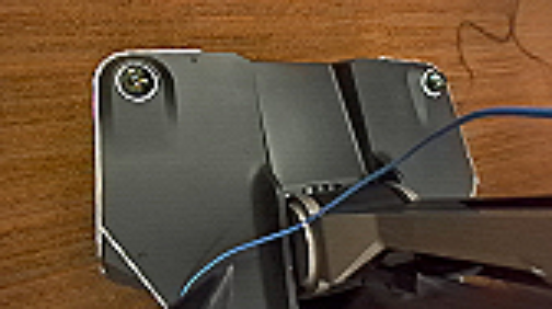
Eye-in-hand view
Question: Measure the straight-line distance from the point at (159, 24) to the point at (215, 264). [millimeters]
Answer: Somewhere around 579 mm.

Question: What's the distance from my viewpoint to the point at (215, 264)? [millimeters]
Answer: It's about 369 mm away.

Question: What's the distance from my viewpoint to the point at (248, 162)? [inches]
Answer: Depth: 16.6 in.

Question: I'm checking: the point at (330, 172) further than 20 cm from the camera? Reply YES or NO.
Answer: YES

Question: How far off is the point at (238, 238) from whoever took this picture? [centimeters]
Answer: I'd estimate 38.9 cm.

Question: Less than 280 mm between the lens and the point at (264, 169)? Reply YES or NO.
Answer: NO

